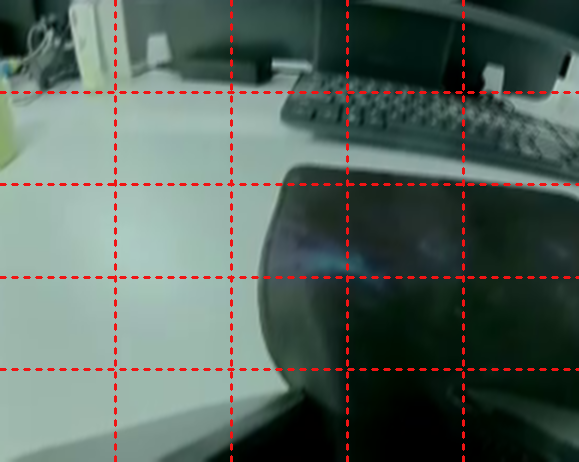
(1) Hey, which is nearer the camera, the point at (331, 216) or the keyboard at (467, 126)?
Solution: the point at (331, 216)
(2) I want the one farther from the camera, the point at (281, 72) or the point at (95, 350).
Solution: the point at (281, 72)
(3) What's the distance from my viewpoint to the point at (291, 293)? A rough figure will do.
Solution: 14 cm
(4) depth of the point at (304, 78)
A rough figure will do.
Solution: 32 cm
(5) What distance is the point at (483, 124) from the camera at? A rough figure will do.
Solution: 26 cm
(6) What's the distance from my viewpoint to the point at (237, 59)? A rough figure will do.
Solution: 41 cm
